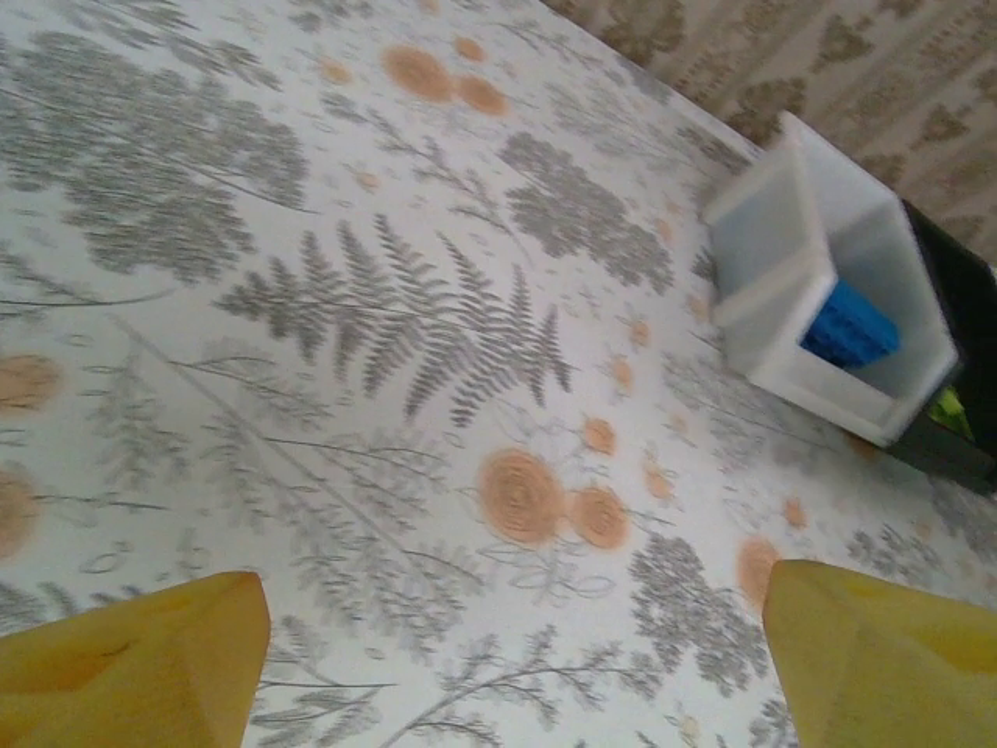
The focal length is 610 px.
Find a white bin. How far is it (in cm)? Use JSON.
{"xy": [804, 222], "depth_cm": 33.7}
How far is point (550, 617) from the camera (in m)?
0.235
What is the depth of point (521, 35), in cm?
41.1
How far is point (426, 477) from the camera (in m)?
0.233
